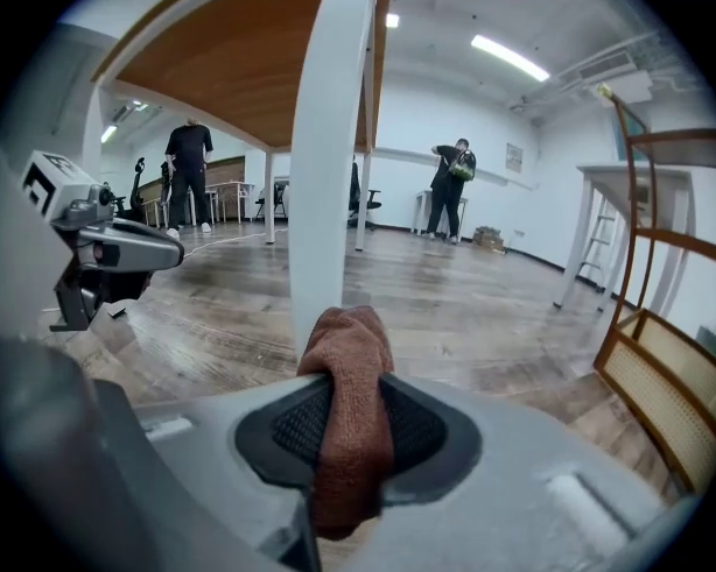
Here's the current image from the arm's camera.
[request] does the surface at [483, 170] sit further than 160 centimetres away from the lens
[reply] Yes
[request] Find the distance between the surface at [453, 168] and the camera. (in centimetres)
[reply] Roughly 188.1 centimetres.
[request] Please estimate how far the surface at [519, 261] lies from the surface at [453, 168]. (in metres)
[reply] Straight line: 1.605 metres.
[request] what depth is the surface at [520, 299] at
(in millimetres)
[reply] 665 millimetres or so.
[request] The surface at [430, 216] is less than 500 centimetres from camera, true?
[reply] Yes
